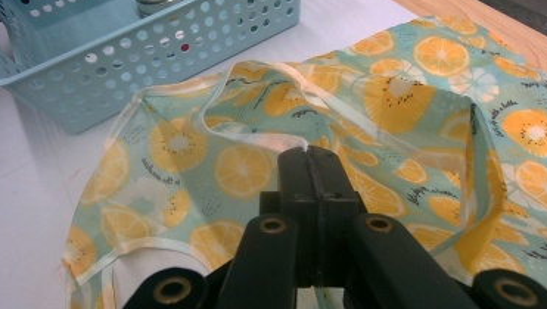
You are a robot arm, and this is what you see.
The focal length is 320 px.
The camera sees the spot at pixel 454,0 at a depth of 15.2 inches.
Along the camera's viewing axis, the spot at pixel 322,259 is 3.2 inches out.
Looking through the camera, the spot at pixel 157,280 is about 2.4 inches away.
